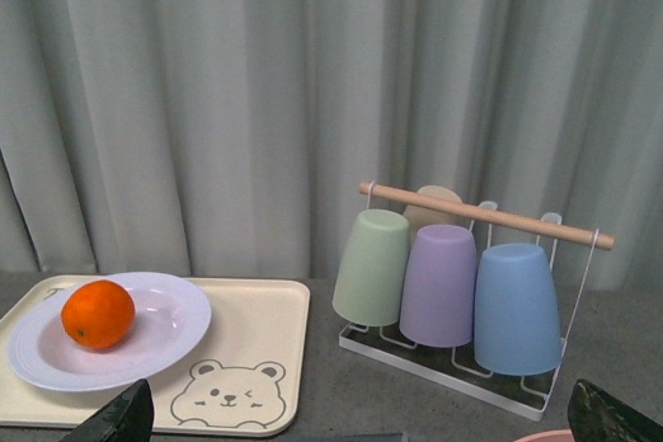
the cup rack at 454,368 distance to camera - 55 cm
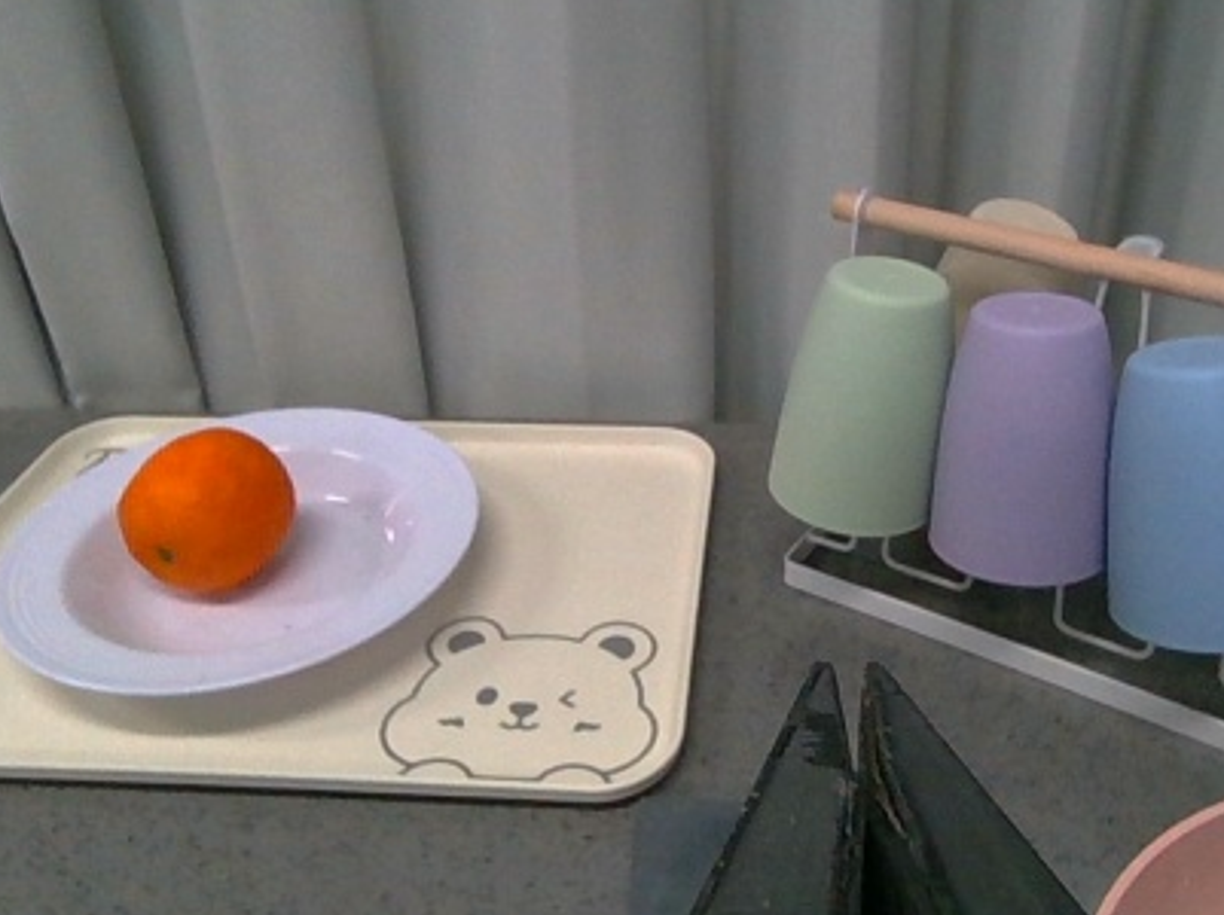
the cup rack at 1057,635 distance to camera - 55 cm
